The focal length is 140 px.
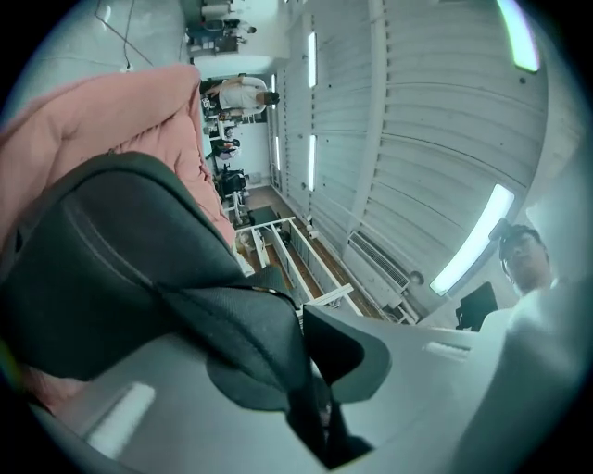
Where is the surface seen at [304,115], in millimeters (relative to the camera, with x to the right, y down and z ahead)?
(242, -3296, 3105)

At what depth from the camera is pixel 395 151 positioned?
60.33 inches

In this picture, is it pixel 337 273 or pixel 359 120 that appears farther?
pixel 337 273

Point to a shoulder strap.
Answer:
(244, 318)

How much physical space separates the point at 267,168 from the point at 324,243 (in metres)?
3.881

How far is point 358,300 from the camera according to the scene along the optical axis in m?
2.299

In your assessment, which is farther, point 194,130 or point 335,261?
point 335,261

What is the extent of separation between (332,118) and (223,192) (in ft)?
12.015

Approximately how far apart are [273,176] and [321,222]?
3.128 m

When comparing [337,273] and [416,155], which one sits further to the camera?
[337,273]

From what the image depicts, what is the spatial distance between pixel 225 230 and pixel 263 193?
17.581ft

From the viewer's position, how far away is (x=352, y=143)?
2183 millimetres

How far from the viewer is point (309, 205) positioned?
14.606ft

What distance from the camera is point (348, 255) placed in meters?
2.645

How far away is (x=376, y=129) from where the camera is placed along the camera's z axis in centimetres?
154.7

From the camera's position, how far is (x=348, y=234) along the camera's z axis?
2681 millimetres

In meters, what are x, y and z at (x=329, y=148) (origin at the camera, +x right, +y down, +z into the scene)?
(0.764, -1.979, 2.812)

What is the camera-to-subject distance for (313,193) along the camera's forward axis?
404.5 cm
